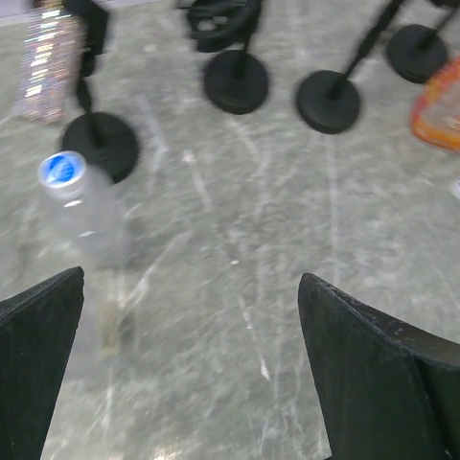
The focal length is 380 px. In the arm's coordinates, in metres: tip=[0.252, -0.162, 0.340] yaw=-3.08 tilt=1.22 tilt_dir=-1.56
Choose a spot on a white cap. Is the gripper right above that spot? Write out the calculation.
White cap: at (60, 172)
Where the gripper would land: (163, 333)
Error right in the image ≈ -0.088 m
Error up in the image ≈ 0.101 m
Image right, in the arm's axes = (cos(yaw), sin(yaw)) = (cos(-3.08), sin(-3.08)) = (-0.998, -0.062)
Image up, in the arm's axes = (-sin(yaw), cos(yaw)) = (0.062, -0.998)
Move = error right × image right + error up × image up = -0.088 × (-0.998, -0.062) + 0.101 × (0.062, -0.998) = (0.094, -0.095) m
Goal = tip + move = (0.252, -0.162) + (0.094, -0.095) = (0.346, -0.257) m
Distance to move = √(0.094² + (-0.095)²) = 0.134 m
Lined up (within 0.02 m)? 0.134 ≥ 0.02, so no
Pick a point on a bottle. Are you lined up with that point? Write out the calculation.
Bottle: at (78, 196)
Where the gripper would land: (163, 333)
Error right in the image ≈ -0.079 m
Error up in the image ≈ 0.093 m
Image right, in the arm's axes = (cos(yaw), sin(yaw)) = (cos(-3.08), sin(-3.08)) = (-0.998, -0.062)
Image up, in the arm's axes = (-sin(yaw), cos(yaw)) = (0.062, -0.998)
Move = error right × image right + error up × image up = -0.079 × (-0.998, -0.062) + 0.093 × (0.062, -0.998) = (0.085, -0.088) m
Goal = tip + move = (0.252, -0.162) + (0.085, -0.088) = (0.337, -0.250) m
Distance to move = √(0.085² + (-0.088)²) = 0.122 m
Lined up (within 0.02 m)? 0.122 ≥ 0.02, so no
